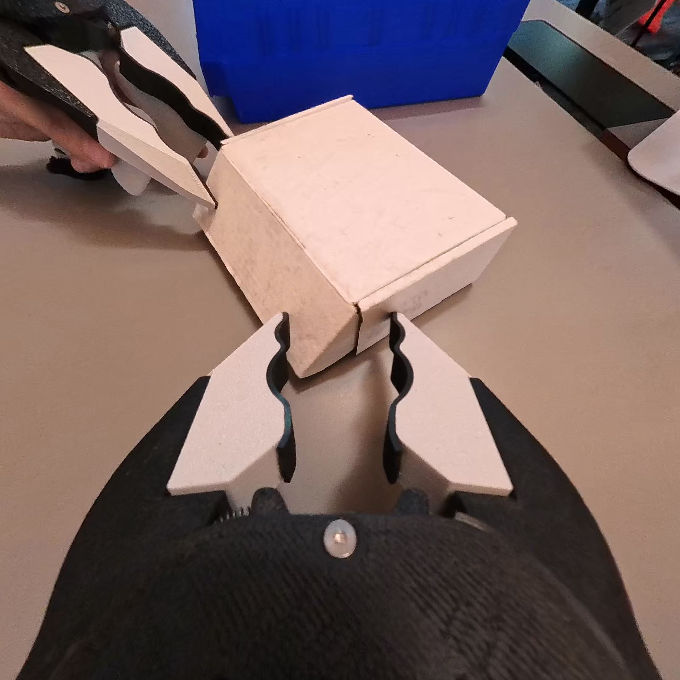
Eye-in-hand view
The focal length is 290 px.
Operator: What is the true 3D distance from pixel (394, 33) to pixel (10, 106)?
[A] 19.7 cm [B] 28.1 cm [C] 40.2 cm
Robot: B
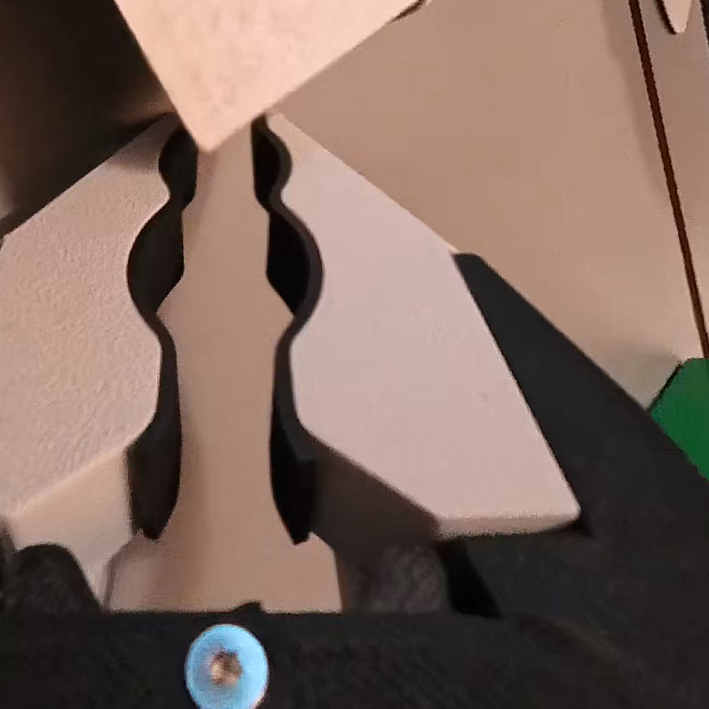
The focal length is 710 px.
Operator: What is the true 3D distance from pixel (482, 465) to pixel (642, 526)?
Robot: 1.4 cm
